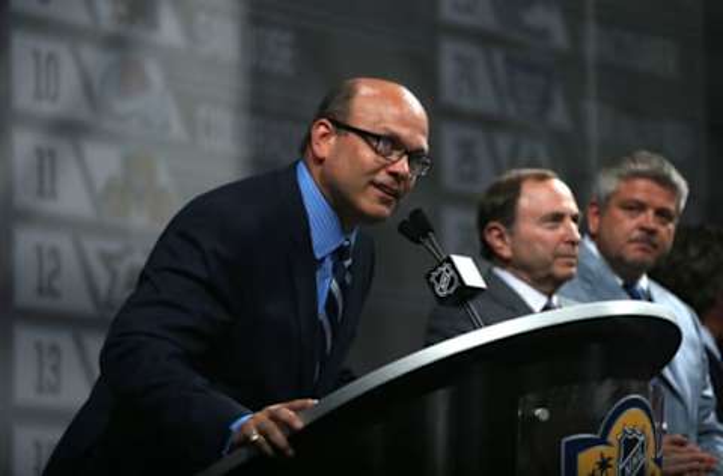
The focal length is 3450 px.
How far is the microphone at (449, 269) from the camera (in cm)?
534.4
